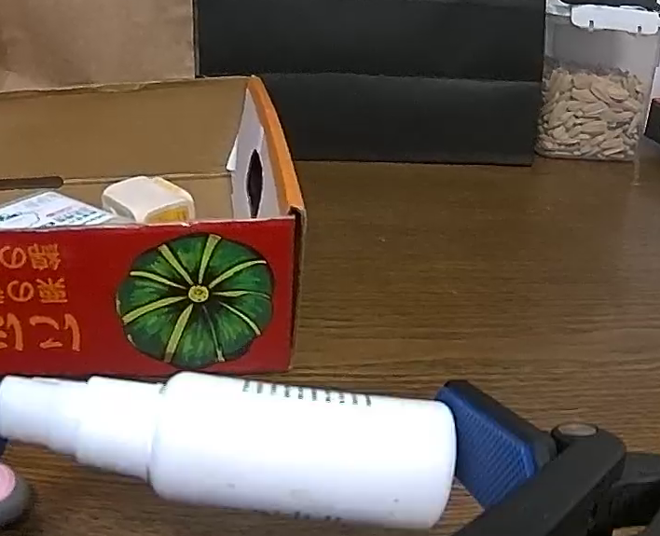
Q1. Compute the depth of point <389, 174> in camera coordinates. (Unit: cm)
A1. 48.4 cm

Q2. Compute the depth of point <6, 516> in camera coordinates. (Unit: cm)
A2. 18.9 cm

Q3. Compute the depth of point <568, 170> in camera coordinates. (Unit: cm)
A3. 50.8 cm

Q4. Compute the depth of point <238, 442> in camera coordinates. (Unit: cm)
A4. 11.7 cm

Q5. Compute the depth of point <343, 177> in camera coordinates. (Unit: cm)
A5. 47.7 cm

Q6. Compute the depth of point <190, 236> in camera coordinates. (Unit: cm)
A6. 24.2 cm

